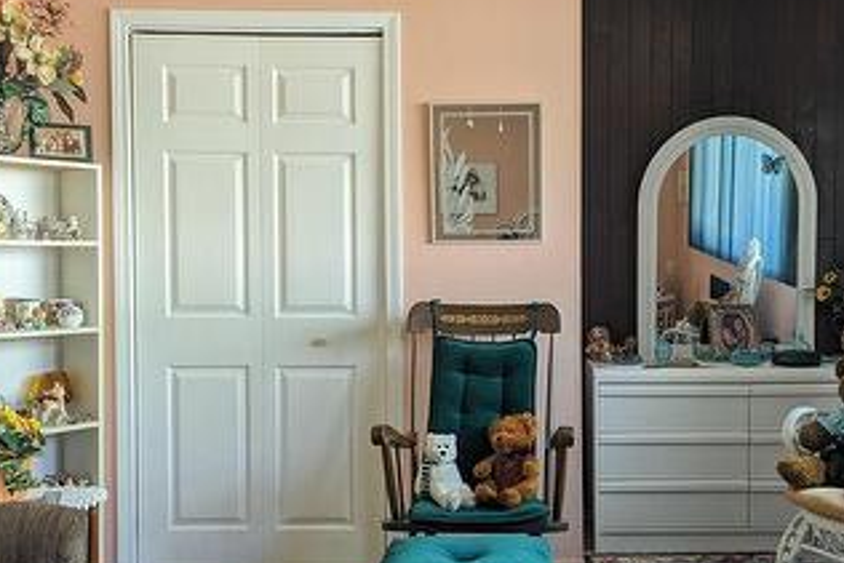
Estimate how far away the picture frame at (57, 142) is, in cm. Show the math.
Opposite edges: (29, 139), (92, 143)
True span ≈ 23.8 cm
Apparent span = √((92 − 29)² + (143 − 139)²) = 63 px
Focal length ≈ 950 px
Depth = focal length × true span ÷ apparent span = 950 × 23.8 ÷ 63 = 358.9 cm
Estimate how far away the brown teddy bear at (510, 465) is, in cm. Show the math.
Opposite edges: (505, 415), (505, 507)
True span ≈ 33.6 cm
Apparent span = 507 − 415 = 92 px
Depth = focal length × true span ÷ apparent span = 950 × 33.6 ÷ 92 = 347.0 cm
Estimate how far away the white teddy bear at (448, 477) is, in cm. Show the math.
Opposite edges: (427, 433), (452, 511)
True span ≈ 29.6 cm
Apparent span = √((452 − 427)² + (511 − 433)²) = 82 px
Depth = focal length × true span ÷ apparent span = 950 × 29.6 ÷ 82 = 342.9 cm
